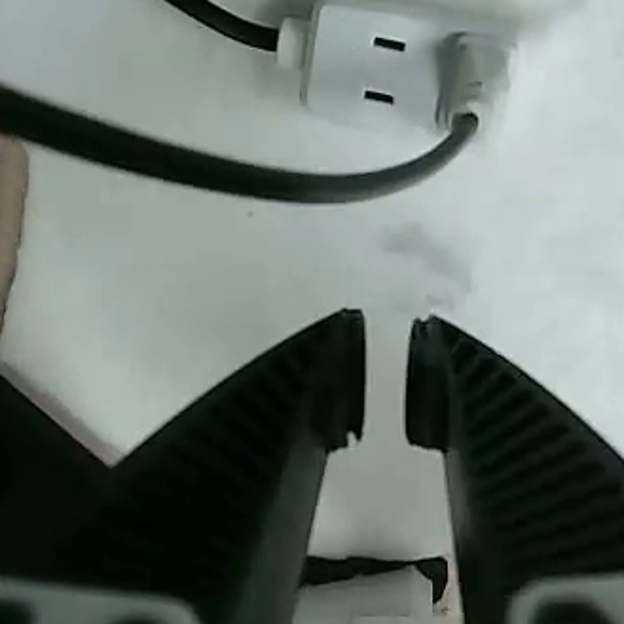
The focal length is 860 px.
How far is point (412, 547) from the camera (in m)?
0.25
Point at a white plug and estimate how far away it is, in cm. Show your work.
Position in the image: (382, 63)
Opposite edges: (279, 47), (506, 83)
Apparent span = sqrt((506 - 279)**2 + (83 - 47)**2) = 230 px
Actual span ~ 5.4 cm
Distance from the camera = focal length * actual span / apparent span = 860 * 5.4 / 230 = 20.2 cm
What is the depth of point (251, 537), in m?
0.09
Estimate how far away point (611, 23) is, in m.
0.20
